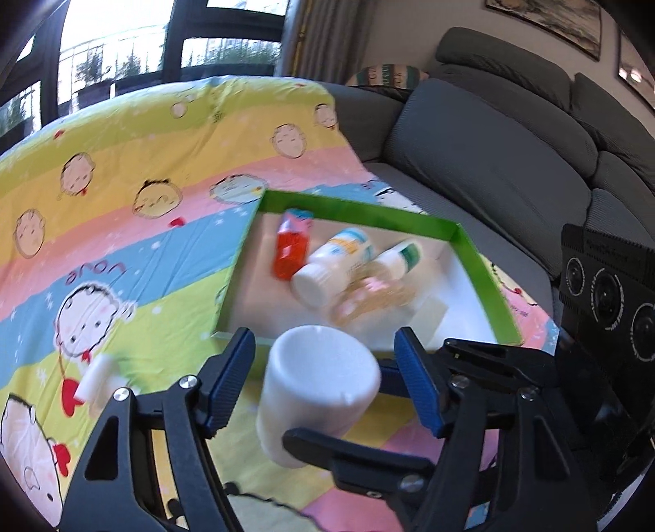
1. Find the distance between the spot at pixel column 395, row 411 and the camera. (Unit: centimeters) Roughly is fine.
19 centimeters
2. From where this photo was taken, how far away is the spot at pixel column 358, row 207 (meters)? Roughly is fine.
0.31 meters
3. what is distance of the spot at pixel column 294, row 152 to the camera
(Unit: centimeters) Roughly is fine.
50 centimeters
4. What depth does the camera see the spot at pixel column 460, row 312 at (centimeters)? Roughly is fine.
29 centimeters
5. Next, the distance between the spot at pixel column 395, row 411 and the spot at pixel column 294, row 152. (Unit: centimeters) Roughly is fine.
51 centimeters
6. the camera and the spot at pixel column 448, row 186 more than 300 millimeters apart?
yes
